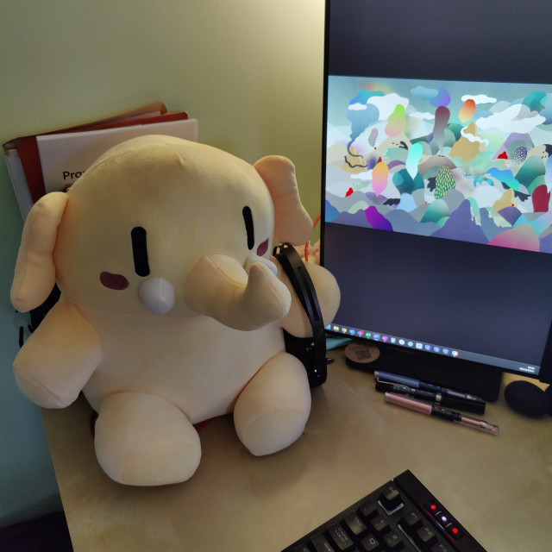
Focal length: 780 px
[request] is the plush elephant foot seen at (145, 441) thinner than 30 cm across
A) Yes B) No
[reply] A) Yes
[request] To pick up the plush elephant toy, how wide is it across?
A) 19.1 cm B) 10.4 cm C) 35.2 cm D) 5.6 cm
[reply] C) 35.2 cm
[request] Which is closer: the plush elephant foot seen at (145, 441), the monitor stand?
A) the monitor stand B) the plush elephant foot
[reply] B) the plush elephant foot
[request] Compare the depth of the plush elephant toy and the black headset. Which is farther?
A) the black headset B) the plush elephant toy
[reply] A) the black headset
